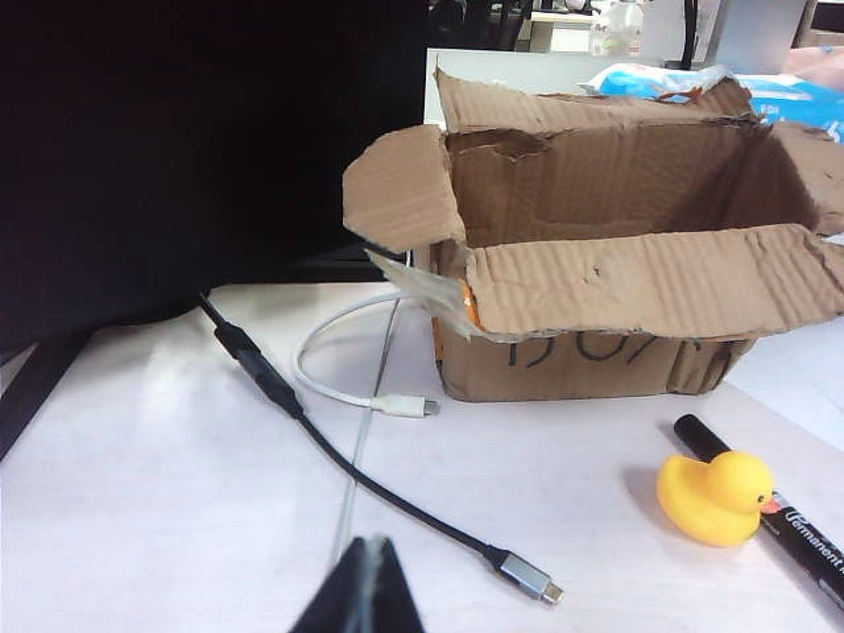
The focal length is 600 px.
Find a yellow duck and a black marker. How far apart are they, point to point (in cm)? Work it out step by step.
Yellow duck: at (714, 500), depth ≈ 27.9 cm
Black marker: at (801, 540), depth ≈ 27.8 cm
Difference across the image ≈ 4.4 cm
Depth difference = 27.9 - 27.8 = 0.1 cm
Total distance = √(difference across the image² + depth difference²) = √(4.4² + 0.1²) = 4.4 cm
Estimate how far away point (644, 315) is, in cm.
25.2
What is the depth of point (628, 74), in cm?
49.7
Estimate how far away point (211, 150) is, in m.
0.344
